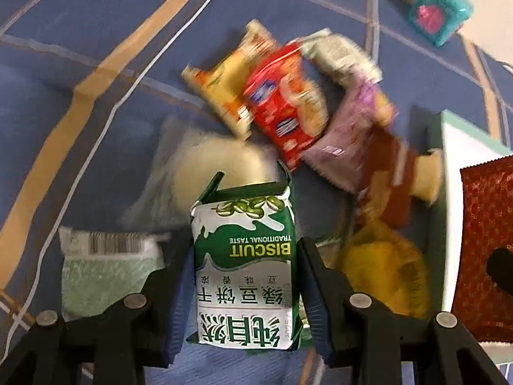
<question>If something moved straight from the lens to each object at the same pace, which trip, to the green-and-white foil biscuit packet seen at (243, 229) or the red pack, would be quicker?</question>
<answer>The green-and-white foil biscuit packet.</answer>
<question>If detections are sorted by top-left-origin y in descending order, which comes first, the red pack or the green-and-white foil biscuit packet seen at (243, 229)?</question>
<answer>The green-and-white foil biscuit packet.</answer>
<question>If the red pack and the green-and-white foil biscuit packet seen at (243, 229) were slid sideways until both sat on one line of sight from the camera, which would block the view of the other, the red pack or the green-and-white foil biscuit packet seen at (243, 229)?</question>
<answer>The green-and-white foil biscuit packet.</answer>
